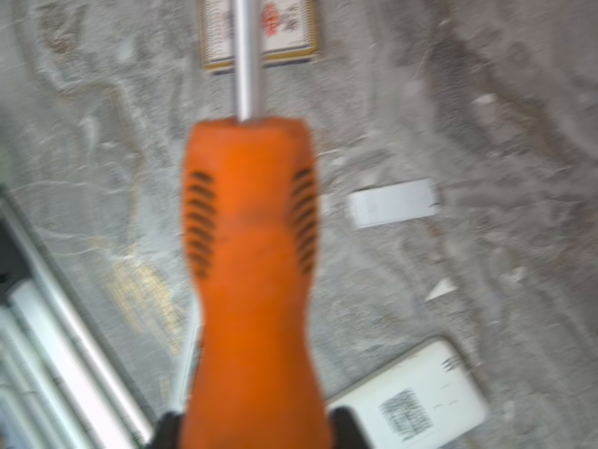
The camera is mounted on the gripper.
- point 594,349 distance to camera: 308 mm
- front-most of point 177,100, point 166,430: Point 166,430
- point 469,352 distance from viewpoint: 312 mm
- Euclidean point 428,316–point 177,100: 244 mm
